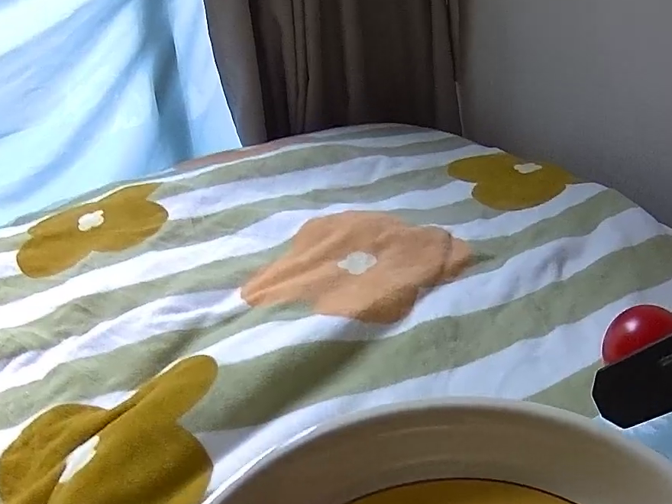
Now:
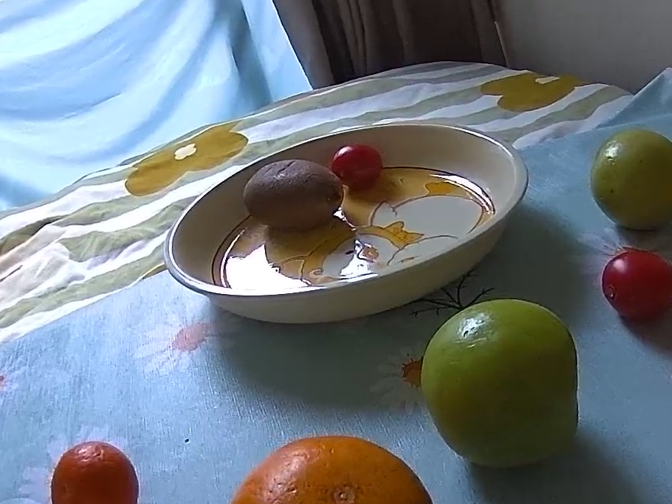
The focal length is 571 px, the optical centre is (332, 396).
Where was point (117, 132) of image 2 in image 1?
[15, 175]
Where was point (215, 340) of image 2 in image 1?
out of view
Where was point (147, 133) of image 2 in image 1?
[47, 180]
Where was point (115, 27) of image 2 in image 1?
[25, 49]
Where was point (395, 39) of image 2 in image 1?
[342, 90]
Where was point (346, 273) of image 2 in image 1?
out of view
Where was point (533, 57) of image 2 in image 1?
[495, 127]
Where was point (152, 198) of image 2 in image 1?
[48, 283]
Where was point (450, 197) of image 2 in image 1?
out of view
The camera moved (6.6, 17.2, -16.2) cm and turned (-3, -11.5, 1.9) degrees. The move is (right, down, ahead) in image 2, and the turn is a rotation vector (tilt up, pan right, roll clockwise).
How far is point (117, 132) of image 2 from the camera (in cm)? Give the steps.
Same point in image 1: (15, 175)
Lens distortion: too large to triangulate
Depth by eye: about 139.3 cm
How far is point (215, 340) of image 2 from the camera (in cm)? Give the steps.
Same point in image 1: out of view, so can't triangulate
Depth by eye: about 28.3 cm
